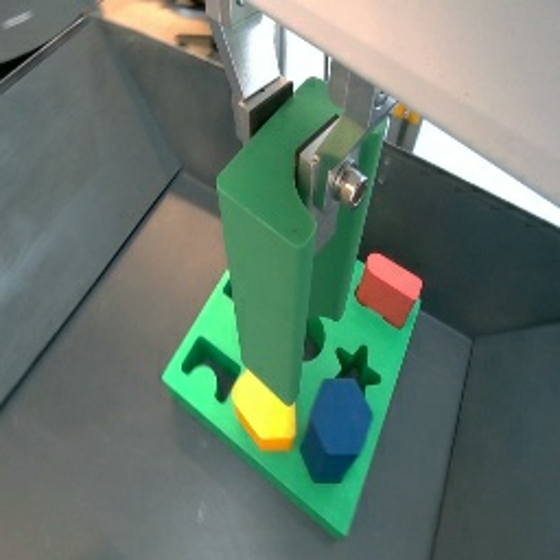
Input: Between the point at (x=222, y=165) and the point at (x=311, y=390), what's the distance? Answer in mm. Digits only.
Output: 304
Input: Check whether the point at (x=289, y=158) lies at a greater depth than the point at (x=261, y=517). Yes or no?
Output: no
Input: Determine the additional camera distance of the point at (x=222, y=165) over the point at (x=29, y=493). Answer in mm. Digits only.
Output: 159
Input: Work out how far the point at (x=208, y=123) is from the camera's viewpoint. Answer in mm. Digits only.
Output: 514
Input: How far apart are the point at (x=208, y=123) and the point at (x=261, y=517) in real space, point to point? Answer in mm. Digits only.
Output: 408
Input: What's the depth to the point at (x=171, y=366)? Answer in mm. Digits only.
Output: 390
